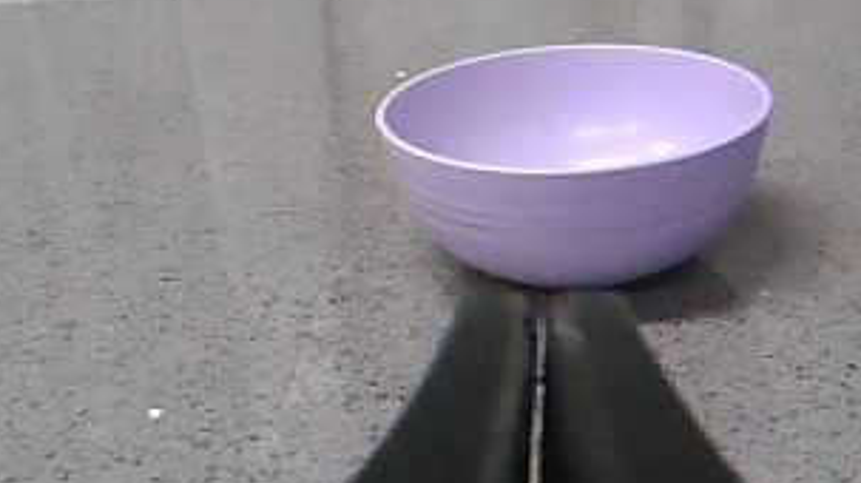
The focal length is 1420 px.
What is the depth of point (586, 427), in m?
0.10
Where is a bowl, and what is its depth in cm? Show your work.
Pixel: (592, 174)
Edges: (393, 164), (757, 164)
Size in pixels = 757 - 393 = 364 px
True size ≈ 11.4 cm
Depth = focal length × true size / size in pixels = 1420 × 11.4 / 364 = 44.5 cm
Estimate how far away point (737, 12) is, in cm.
81.1
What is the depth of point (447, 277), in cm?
48.4
